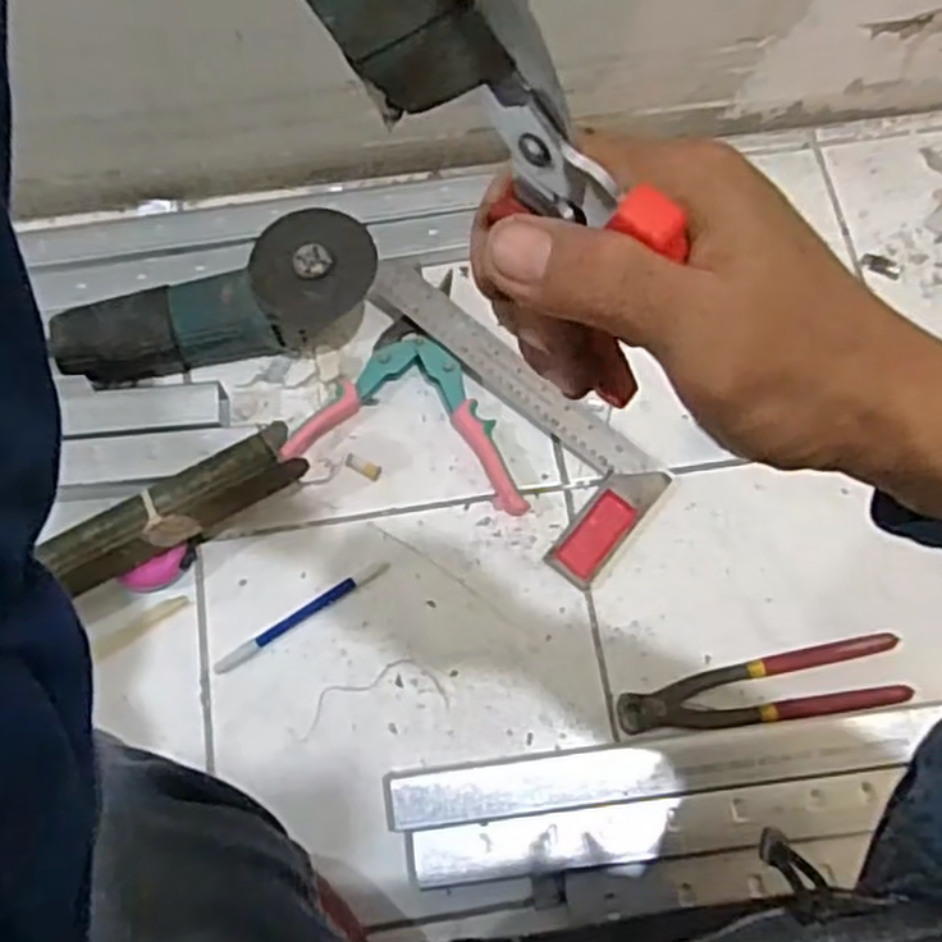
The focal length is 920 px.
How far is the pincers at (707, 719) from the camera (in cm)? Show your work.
Edges: (616, 704), (895, 647)
Physical span ≈ 21.7 cm
Span in pixels = √((895 - 616)² + (704 - 647)²) = 285 px
Depth = focal length × physical span / span in pixels = 920 × 21.7 / 285 = 70.0 cm
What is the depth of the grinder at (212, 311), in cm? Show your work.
Edges: (59, 371), (372, 236)
Physical span ≈ 27.9 cm
Span in pixels = √((372 - 59)² + (371 - 236)²) = 341 px
Depth = focal length × physical span / span in pixels = 920 × 27.9 / 341 = 75.3 cm
